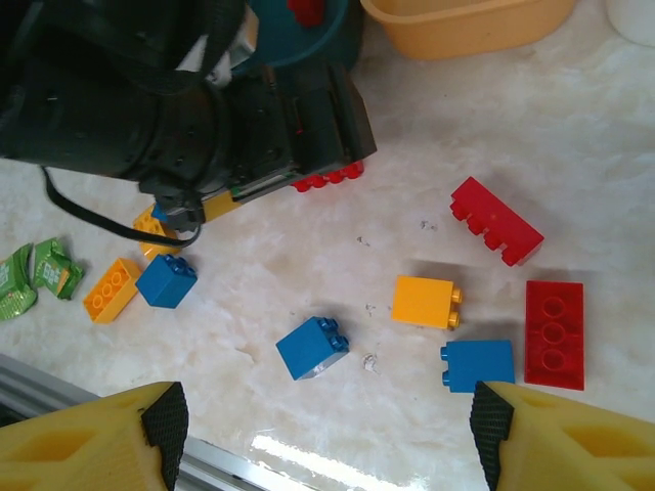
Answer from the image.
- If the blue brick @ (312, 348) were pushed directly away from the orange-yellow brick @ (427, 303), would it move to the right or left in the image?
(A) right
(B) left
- B
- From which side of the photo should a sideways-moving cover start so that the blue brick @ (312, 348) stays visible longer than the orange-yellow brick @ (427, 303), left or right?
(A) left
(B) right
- B
